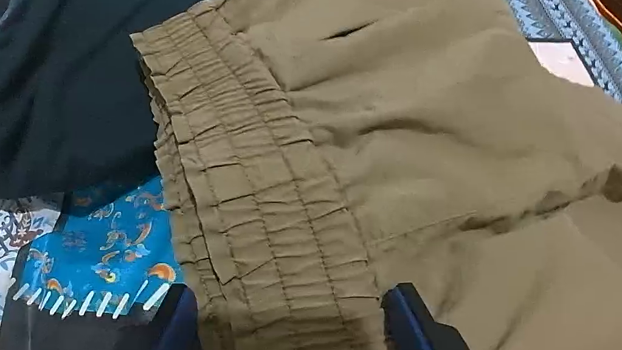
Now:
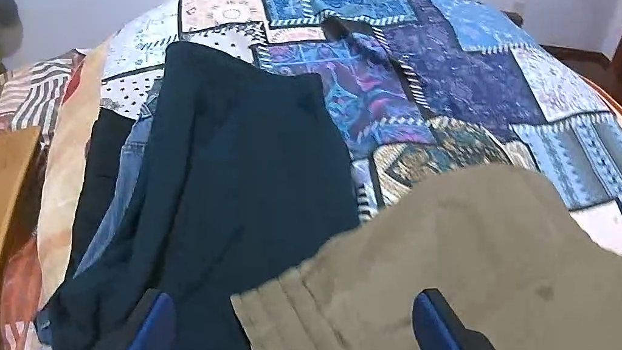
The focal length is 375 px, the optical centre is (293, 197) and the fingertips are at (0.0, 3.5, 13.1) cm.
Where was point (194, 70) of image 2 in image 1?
out of view
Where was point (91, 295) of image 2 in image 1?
out of view
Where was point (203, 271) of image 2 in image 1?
[95, 46]
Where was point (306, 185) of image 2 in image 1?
out of view
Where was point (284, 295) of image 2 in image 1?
[194, 24]
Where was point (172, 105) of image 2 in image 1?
out of view
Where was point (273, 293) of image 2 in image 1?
[180, 24]
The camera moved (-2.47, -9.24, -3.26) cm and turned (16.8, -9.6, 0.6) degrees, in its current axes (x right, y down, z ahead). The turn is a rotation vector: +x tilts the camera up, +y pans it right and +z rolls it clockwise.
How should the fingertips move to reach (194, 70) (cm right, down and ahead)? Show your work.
Match in image 1: out of view, so can't triangulate
Estimated depth ≈ 33.1 cm
Right of the camera ≈ -9.3 cm
Down from the camera ≈ -12.0 cm
Offset = (right, down, depth) - fingertips = (-9.3, -12.0, 33.1) - (0.0, 3.5, 13.1) = (-9.3, -15.5, 20.0) cm
Between the fingers? no
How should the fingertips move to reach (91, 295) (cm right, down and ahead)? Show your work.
Match in image 1: out of view, so can't triangulate
Estimated depth ≈ 24.0 cm
Right of the camera ≈ -14.8 cm
Down from the camera ≈ 7.2 cm
Offset = (right, down, depth) - fingertips = (-14.8, 7.2, 24.0) - (0.0, 3.5, 13.1) = (-14.8, 3.7, 10.9) cm
Between the fingers? no
